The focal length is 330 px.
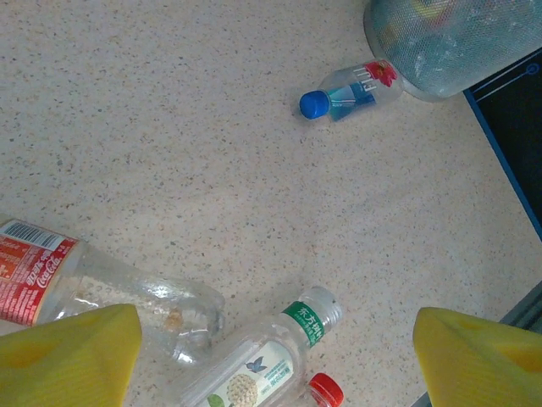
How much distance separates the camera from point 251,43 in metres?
0.414

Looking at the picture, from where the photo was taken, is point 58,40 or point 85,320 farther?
point 58,40

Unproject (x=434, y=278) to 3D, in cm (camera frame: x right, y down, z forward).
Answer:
(21.3, 9.8, 42.7)

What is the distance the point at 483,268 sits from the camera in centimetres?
47.5

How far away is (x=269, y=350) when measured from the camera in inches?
9.90

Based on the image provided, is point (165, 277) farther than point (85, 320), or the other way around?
point (165, 277)

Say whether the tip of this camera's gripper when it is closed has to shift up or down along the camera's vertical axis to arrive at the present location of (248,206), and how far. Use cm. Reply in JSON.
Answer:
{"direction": "up", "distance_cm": 3.1}

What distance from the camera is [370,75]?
1.335 ft

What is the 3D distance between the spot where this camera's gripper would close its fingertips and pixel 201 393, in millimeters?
174

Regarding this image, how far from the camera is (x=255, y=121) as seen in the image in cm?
38.1

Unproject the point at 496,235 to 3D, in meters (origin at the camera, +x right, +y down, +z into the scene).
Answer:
(0.355, 0.051, 0.513)

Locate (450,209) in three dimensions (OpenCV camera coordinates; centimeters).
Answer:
(26.4, 0.9, 48.3)

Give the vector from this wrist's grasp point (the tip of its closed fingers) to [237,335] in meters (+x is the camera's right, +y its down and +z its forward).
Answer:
(-0.029, 0.074, 0.177)

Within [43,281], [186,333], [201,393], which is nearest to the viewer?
[43,281]

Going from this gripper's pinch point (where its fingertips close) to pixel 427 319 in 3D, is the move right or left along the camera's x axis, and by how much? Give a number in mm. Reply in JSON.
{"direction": "right", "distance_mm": 40}

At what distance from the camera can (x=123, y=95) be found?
0.322m

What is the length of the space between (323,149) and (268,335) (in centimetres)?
23.9

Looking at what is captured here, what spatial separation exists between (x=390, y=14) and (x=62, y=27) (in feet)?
1.352

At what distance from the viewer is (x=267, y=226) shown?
1.139ft

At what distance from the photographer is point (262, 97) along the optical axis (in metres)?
0.396

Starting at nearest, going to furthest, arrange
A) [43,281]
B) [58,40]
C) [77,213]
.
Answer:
[43,281] < [77,213] < [58,40]

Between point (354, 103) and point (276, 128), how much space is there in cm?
10.0

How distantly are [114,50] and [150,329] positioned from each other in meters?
0.273

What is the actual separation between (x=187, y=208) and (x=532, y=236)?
1.897 feet

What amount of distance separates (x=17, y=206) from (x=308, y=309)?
25.4 cm

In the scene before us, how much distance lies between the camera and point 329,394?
0.275 metres

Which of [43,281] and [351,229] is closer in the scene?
[43,281]
